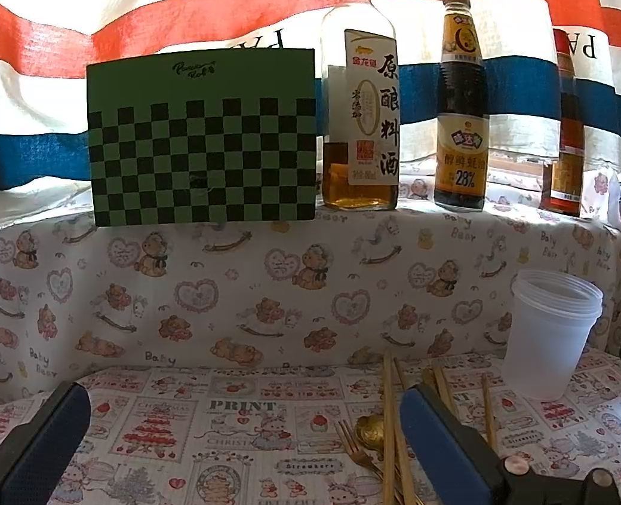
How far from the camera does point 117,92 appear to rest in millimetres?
224

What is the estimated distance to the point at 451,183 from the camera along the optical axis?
1.198ft

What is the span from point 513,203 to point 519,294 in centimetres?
21.0

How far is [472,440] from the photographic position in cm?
7.4

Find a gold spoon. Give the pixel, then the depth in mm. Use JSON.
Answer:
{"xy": [371, 428], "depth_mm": 241}

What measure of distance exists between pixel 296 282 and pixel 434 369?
0.537 ft

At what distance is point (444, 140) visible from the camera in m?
0.361

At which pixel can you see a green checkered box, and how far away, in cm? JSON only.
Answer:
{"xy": [203, 143], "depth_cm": 24.8}

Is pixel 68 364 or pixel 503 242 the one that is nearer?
pixel 68 364

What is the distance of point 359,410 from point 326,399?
0.030 metres

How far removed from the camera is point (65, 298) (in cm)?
27.2

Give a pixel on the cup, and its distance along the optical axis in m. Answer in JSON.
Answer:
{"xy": [552, 337], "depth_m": 0.261}

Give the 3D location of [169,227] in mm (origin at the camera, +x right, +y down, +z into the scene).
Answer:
(-112, -21, 279)

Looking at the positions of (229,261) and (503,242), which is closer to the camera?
(229,261)

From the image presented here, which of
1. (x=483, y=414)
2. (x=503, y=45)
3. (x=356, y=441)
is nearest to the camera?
(x=356, y=441)

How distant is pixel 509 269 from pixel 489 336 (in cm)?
7.5

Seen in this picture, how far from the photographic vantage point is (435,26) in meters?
0.334

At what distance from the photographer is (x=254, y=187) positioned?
0.265 metres

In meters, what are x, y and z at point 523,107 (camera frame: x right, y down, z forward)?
(0.231, -0.152, 0.318)

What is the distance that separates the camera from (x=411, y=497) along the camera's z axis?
7.27 inches
